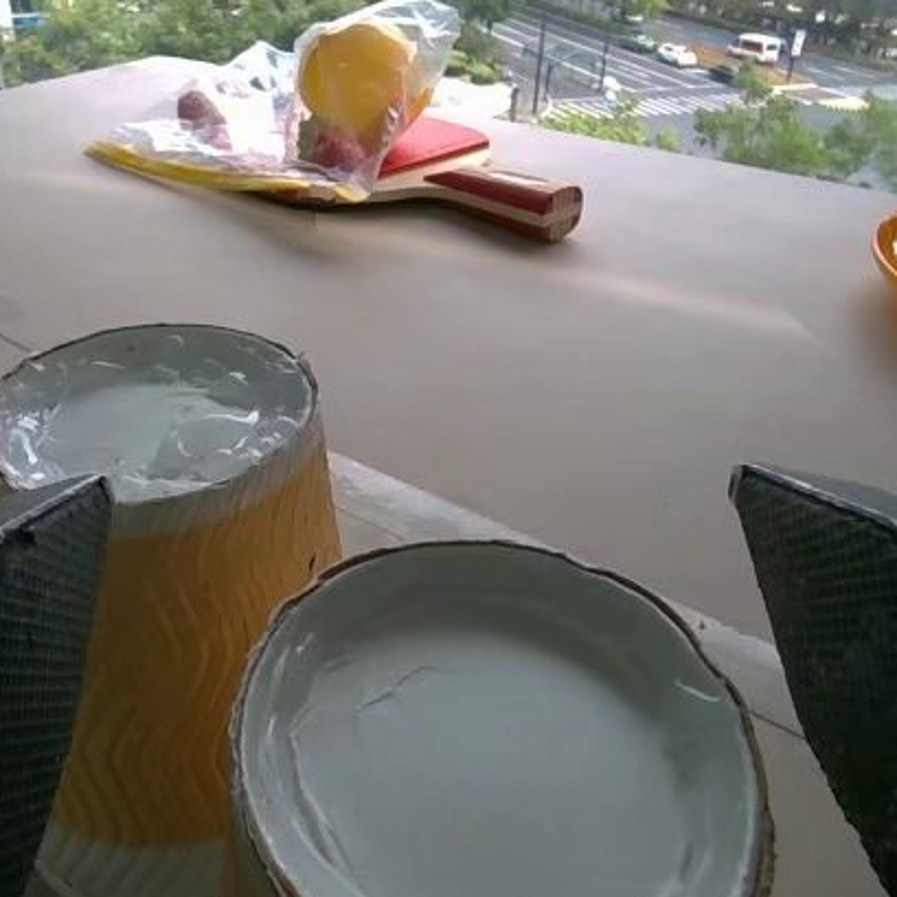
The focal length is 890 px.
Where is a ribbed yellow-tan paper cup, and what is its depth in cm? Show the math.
Position in the image: (487, 733)
Edges: (231, 735), (751, 735)
Apparent size = 751 - 231 = 520 px
True size ≈ 5.3 cm
Depth = focal length * true size / apparent size = 890 * 5.3 / 520 = 9.1 cm
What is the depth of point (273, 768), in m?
0.091
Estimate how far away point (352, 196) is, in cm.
45.8
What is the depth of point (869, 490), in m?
0.086
